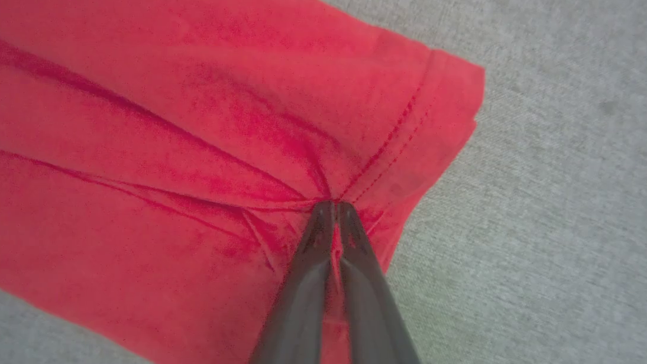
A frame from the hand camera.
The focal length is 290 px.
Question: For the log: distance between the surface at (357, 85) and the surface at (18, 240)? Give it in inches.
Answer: Just about 4.9 in.

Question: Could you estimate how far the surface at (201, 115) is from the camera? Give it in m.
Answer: The depth is 0.094 m.

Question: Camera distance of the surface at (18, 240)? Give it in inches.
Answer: It's 3.8 in away.

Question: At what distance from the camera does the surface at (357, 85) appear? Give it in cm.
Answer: The depth is 8.8 cm.

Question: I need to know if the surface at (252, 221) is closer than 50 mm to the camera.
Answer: No

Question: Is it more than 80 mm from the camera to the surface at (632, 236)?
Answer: Yes

